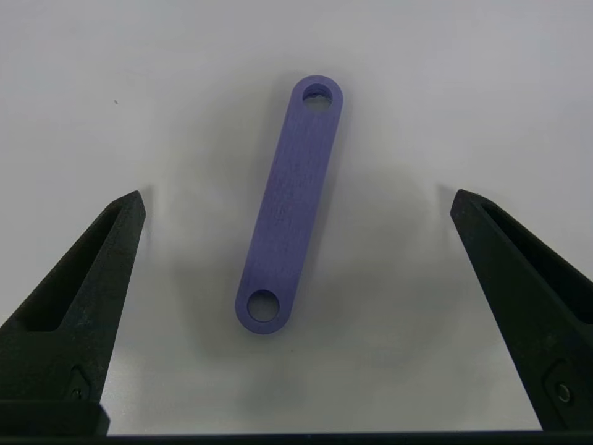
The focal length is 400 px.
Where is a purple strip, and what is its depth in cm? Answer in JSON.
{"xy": [290, 204], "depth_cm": 12.9}
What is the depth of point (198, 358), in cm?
12.7
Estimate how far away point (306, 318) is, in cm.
12.9
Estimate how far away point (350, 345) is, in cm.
12.7
